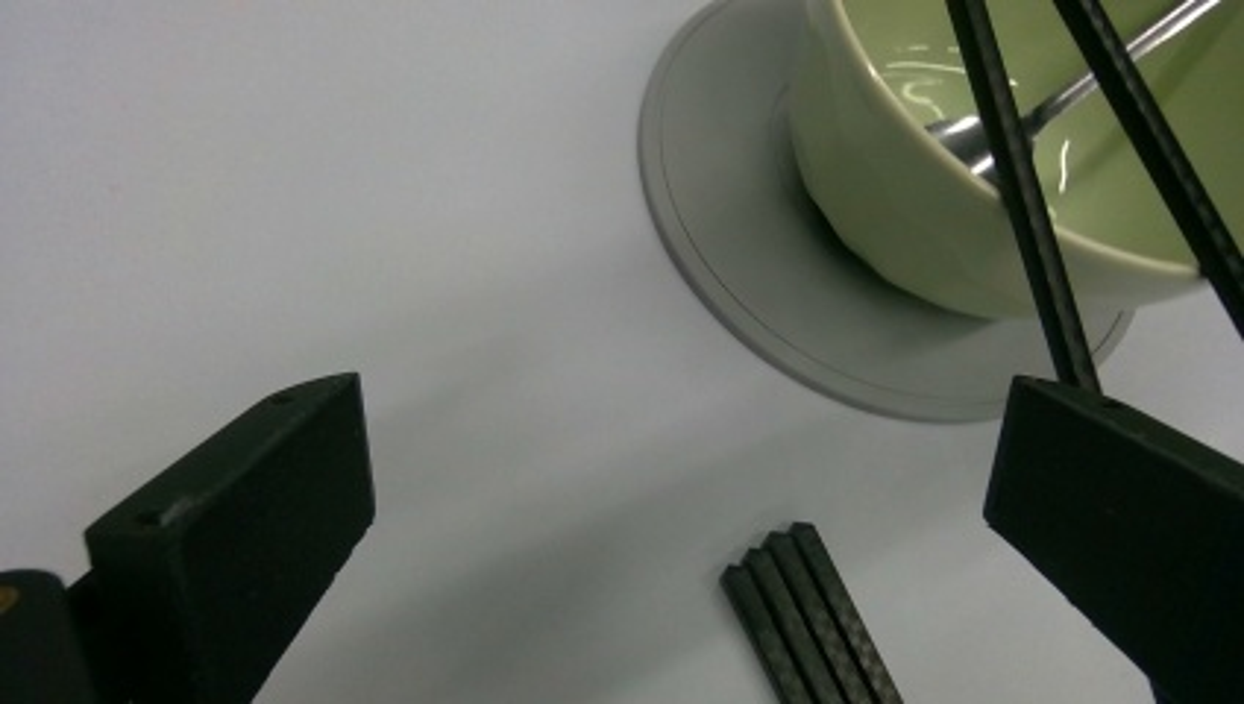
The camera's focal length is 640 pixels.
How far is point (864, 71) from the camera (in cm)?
11.6
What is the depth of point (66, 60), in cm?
17.2
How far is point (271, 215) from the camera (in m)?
0.164
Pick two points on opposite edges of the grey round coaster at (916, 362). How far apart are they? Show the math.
Real span ≈ 13.8 cm
Edge pixels: (672, 44), (951, 421)
Apparent span = √((951 − 672)² + (421 − 44)²) = 469 px
